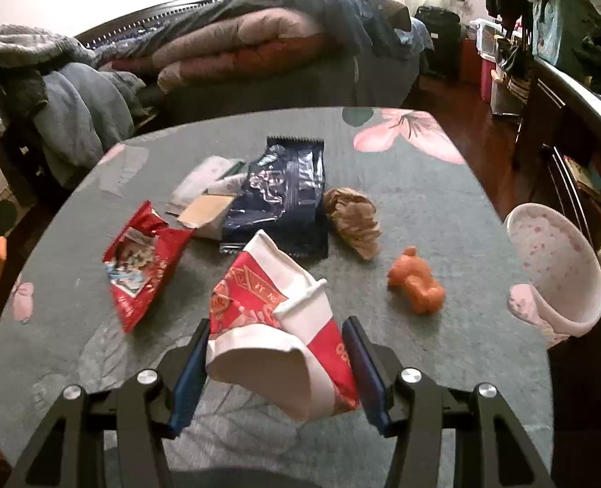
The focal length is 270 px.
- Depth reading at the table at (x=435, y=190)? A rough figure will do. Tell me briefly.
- Approximately 9 in.
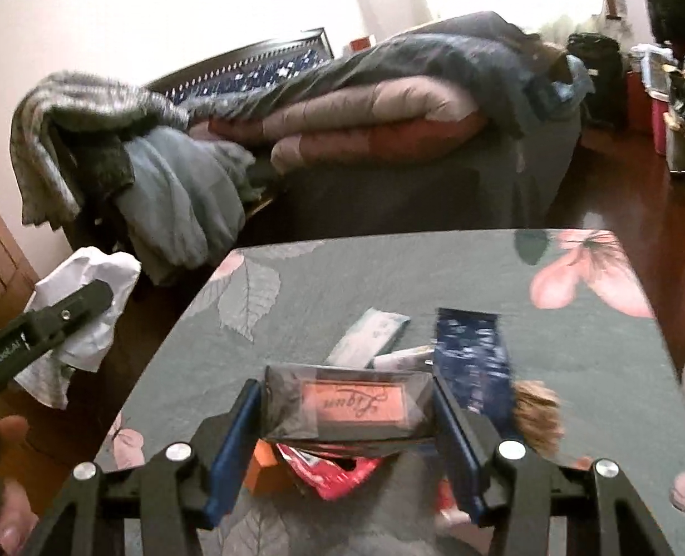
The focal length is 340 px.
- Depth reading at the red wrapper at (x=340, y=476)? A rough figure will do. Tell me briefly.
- Approximately 7 in.
